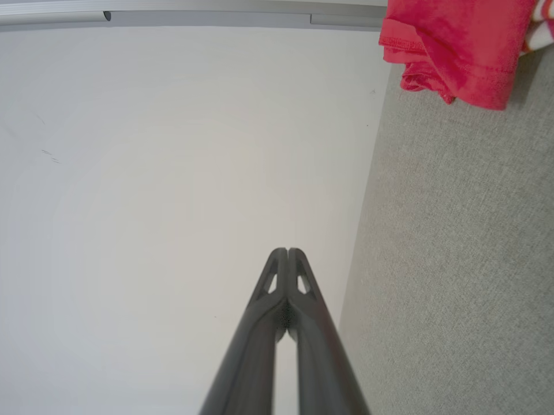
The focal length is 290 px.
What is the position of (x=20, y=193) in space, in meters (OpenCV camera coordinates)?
(-0.539, -0.028, 0.598)

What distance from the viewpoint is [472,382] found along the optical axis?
0.579 ft

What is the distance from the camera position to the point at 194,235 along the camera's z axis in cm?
67.2

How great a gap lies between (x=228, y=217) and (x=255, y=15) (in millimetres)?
404

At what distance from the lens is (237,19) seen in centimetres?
49.4

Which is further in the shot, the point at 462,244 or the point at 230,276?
the point at 230,276

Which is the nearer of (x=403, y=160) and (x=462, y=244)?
(x=462, y=244)

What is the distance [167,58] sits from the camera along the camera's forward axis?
520 mm

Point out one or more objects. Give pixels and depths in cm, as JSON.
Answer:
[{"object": "garment", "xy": [453, 51], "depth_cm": 17.3}]

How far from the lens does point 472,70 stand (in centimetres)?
15.3

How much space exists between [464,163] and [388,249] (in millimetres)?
138

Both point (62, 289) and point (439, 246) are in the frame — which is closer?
point (439, 246)

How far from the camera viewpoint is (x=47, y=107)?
54.2 centimetres

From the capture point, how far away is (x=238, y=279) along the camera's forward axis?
72.9 centimetres

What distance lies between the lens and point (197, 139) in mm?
585

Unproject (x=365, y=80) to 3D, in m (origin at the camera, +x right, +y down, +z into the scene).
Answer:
(0.171, -0.246, 0.543)

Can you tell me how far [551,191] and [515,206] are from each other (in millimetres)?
22

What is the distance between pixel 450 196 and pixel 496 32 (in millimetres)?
105
